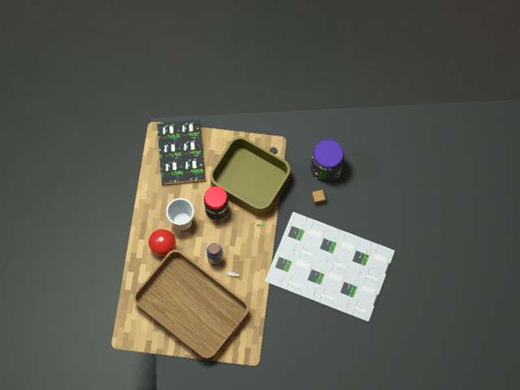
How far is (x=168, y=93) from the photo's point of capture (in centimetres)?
377.1

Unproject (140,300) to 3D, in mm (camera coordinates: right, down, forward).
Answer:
(-321, 282, 2812)

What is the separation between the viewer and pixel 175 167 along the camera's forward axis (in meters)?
2.907

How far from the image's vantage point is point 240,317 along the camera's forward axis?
2798 millimetres

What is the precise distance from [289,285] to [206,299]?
0.741ft

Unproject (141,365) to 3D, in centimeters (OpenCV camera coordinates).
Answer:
(-39.0, 56.2, 346.8)

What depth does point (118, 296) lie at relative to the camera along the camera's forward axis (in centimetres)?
353.9

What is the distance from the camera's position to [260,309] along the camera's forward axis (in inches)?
110.57

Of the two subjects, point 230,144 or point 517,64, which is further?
point 517,64

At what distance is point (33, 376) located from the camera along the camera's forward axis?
3.455 meters

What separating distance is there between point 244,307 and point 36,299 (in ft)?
3.338

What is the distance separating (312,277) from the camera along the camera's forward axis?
2.836 m

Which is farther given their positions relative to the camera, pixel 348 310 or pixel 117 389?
pixel 117 389

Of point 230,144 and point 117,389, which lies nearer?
point 230,144

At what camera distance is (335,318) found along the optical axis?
280.4 cm

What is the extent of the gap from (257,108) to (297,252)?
3.333 feet

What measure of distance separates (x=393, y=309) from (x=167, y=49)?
148.5 centimetres

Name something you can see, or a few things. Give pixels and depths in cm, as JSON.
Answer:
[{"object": "jar", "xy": [327, 161], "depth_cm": 281.1}, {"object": "bottle", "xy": [214, 254], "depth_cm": 275.9}]
